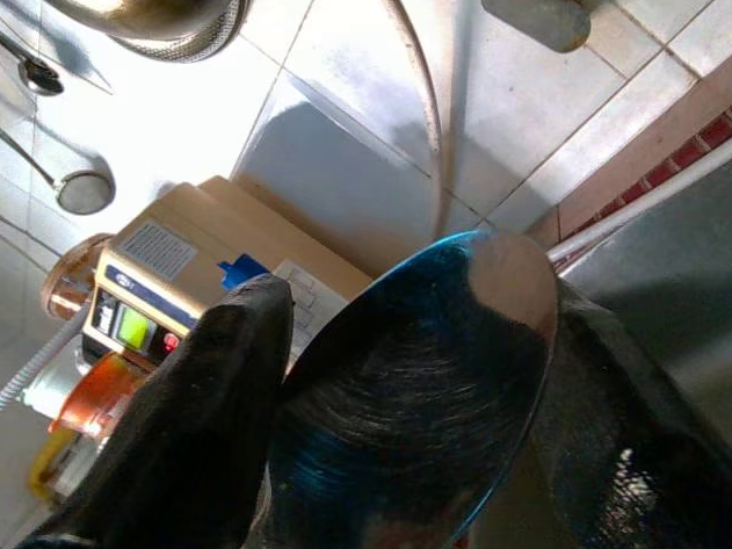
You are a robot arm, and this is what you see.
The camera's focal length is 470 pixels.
[request] Roughly how far is the metal spoon at (427, 376) from the point at (411, 293) in the actual scene, in millimetres? A rough figure will do.
[reply] About 28 millimetres.
[request] Roughly how far is the point at (654, 99) from the point at (517, 312) in the actual scene, in millimetres? A rough figure will do.
[reply] About 355 millimetres.
[request] Roughly how far is the point at (334, 128) from the point at (389, 113) in the actual scene, in millimetres? A rough figure will do.
[reply] About 58 millimetres.
[request] Roughly how far is the point at (688, 206) from the point at (396, 98) in the actual scene, in millimetres? A rough figure will do.
[reply] About 243 millimetres.
[request] Depth comparison between the point at (411, 293) and the metal spoon at (427, 376): which is farther?
[reply] It would be the point at (411, 293).
[request] the point at (688, 206) vs the point at (654, 99), which is further away
[reply] I'd go with the point at (654, 99).
[request] What's the depth of the point at (389, 113) in this frame, in millimetres? A rough figure will do.
[reply] Around 422 millimetres.
